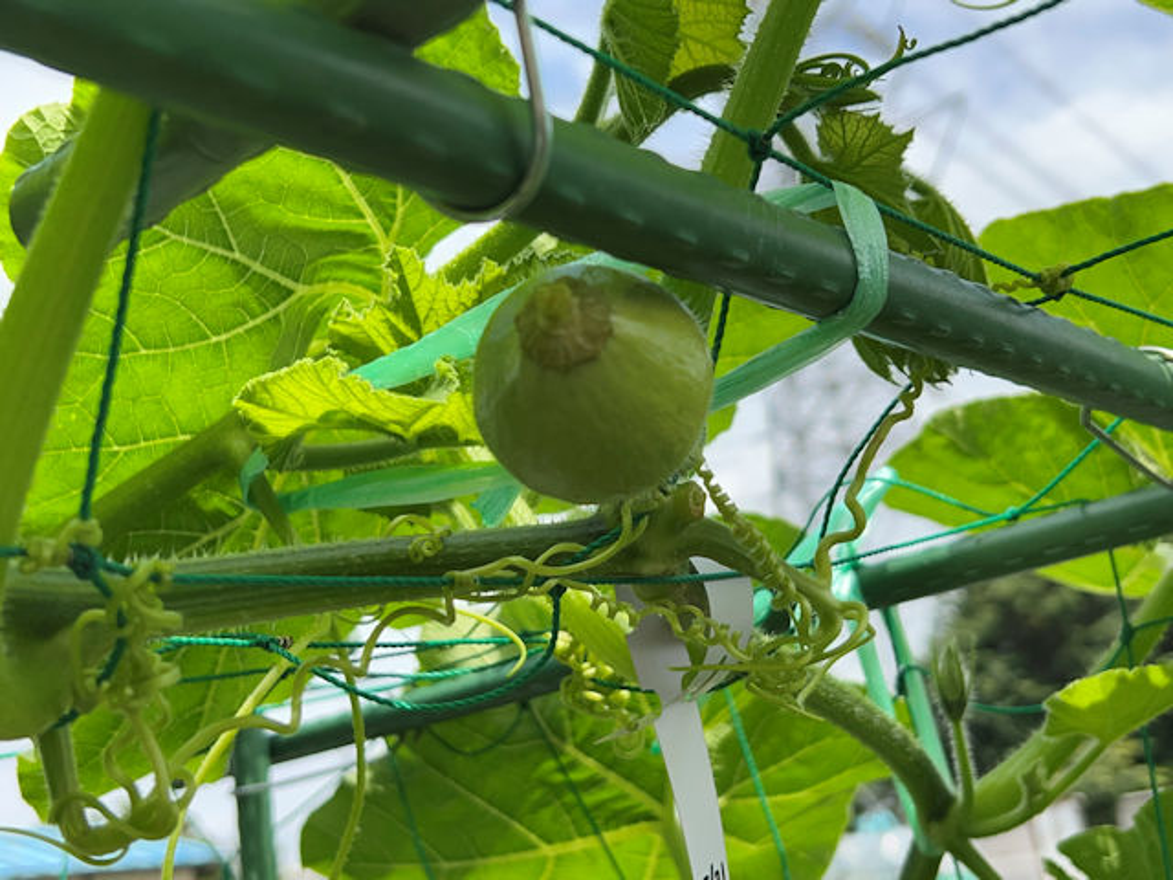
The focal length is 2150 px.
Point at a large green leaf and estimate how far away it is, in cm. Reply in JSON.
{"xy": [1016, 472], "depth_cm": 120.4}
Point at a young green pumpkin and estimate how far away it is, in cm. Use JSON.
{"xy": [592, 384], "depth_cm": 57.6}
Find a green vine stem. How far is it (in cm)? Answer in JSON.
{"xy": [173, 475], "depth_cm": 80.0}
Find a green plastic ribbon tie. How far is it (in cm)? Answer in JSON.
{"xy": [400, 486], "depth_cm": 73.3}
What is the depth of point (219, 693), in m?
0.926
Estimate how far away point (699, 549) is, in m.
0.675
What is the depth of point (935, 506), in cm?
122.2
